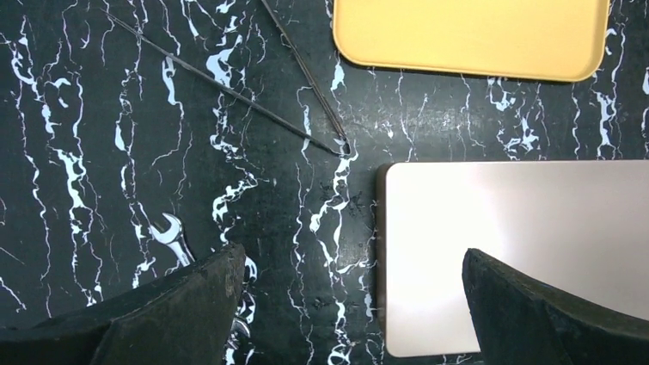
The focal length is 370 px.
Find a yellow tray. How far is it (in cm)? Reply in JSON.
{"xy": [532, 39], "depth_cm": 41.8}
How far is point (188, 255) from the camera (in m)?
0.414
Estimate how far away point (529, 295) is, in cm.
9.2
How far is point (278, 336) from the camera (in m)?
0.437
